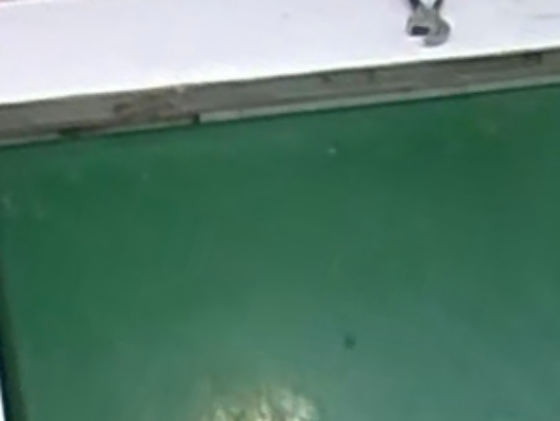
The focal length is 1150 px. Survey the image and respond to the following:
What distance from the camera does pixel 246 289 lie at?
1.033m

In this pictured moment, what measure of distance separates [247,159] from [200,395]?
37.0 centimetres

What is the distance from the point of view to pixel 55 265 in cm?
106.5

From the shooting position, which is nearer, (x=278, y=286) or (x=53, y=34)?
(x=278, y=286)

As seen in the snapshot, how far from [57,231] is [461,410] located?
1.413 feet

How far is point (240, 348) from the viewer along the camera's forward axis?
98.4cm

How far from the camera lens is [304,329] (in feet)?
3.283

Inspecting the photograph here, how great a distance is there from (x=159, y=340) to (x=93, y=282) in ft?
0.340

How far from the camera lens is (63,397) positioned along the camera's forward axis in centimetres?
91.4

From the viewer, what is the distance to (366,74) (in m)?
1.322

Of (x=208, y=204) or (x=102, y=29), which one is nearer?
(x=208, y=204)

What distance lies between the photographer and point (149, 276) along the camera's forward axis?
3.437 ft

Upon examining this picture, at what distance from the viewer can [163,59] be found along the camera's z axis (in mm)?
1329

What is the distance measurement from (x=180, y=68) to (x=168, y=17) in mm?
108

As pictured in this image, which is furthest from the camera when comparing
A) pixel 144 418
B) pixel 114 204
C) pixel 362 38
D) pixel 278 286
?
pixel 362 38

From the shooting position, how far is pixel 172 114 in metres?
1.281

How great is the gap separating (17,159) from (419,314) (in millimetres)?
465

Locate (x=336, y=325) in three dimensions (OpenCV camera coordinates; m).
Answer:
(0.049, 0.101, 1.006)

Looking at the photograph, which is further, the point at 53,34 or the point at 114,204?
the point at 53,34

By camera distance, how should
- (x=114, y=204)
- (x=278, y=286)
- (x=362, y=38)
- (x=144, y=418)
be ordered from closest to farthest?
(x=144, y=418)
(x=278, y=286)
(x=114, y=204)
(x=362, y=38)

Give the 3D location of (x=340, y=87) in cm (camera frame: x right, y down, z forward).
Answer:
(6.8, -13.8, 131.9)

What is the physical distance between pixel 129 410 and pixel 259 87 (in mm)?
501

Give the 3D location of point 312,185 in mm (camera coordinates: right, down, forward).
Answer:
(32, -25, 1184)
